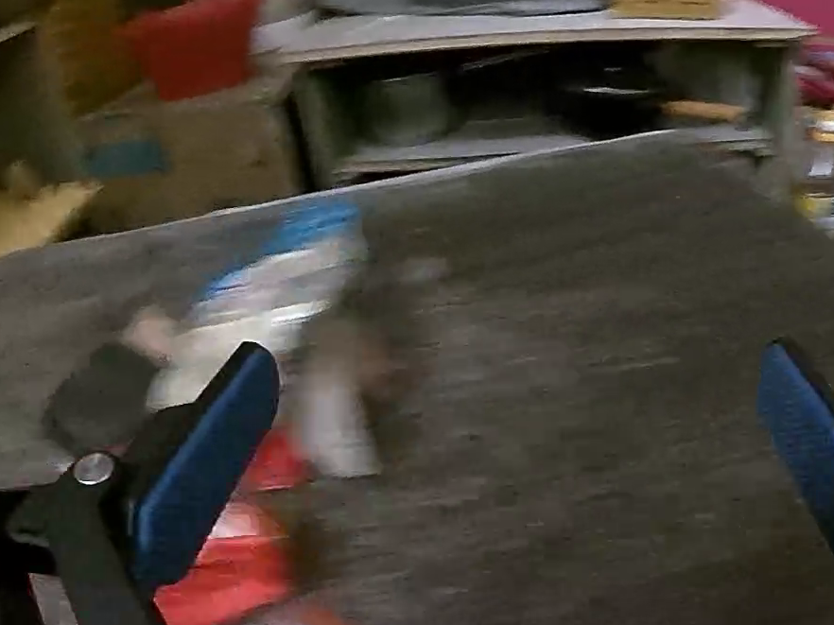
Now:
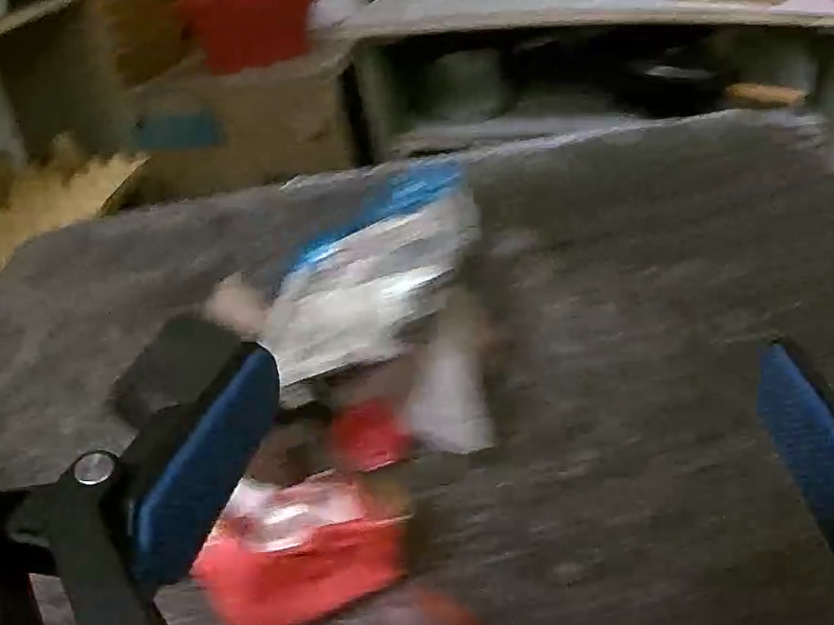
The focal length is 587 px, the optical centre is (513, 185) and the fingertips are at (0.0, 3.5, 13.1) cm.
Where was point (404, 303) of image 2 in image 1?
[283, 335]
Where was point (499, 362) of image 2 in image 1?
[395, 390]
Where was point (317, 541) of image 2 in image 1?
[212, 555]
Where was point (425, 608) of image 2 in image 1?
[304, 622]
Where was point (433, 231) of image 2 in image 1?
[317, 266]
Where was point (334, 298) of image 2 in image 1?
[227, 329]
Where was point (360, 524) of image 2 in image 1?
[250, 541]
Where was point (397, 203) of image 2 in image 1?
[292, 237]
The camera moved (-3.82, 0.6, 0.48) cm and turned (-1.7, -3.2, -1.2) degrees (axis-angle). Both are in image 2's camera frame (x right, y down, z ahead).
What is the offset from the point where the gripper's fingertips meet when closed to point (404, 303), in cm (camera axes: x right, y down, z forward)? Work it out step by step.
Same point in image 1: (283, 335)
Lens distortion: too large to triangulate
Estimated depth: about 21.8 cm
Right of the camera: about -4.2 cm
Down from the camera: about 4.5 cm
Offset = (right, down, depth) - fingertips = (-4.2, 4.5, 21.8) - (0.0, 3.5, 13.1) = (-4.2, 1.0, 8.7) cm
Between the fingers? no
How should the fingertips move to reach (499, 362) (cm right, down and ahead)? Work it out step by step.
Same point in image 1: (395, 390)
Lens distortion: too large to triangulate
Estimated depth: about 29.3 cm
Right of the camera: about -0.7 cm
Down from the camera: about 9.1 cm
Offset = (right, down, depth) - fingertips = (-0.7, 9.1, 29.3) - (0.0, 3.5, 13.1) = (-0.7, 5.6, 16.2) cm
Between the fingers? no
